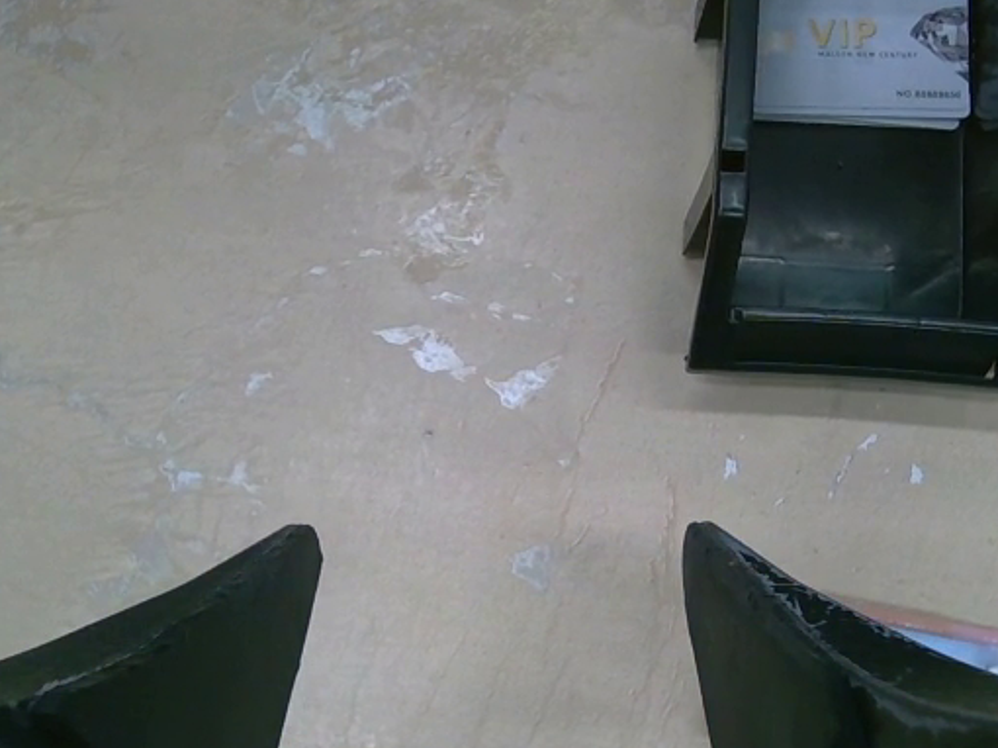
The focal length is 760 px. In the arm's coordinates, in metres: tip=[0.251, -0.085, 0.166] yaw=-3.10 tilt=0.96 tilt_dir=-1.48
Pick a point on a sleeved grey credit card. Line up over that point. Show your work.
Sleeved grey credit card: pixel (850, 51)
Spot straight below the gripper: (540, 527)
Gap right in the picture ≈ 0.123 m
Gap up in the picture ≈ 0.187 m
Picture right, in the arm's axes = (cos(yaw), sin(yaw)) = (cos(-3.10), sin(-3.10)) = (-0.999, -0.042)
Picture up, in the arm's axes = (-sin(yaw), cos(yaw)) = (0.042, -0.999)
Move = gap right · picture right + gap up · picture up = 0.123 · (-0.999, -0.042) + 0.187 · (0.042, -0.999) = (-0.115, -0.192) m
Goal = tip + move = (0.251, -0.085) + (-0.115, -0.192) = (0.136, -0.277) m
Length of the move = √((-0.115)² + (-0.192)²) = 0.224 m
Lined up before moving (within 0.02 m)? 0.224 ≥ 0.02, so no
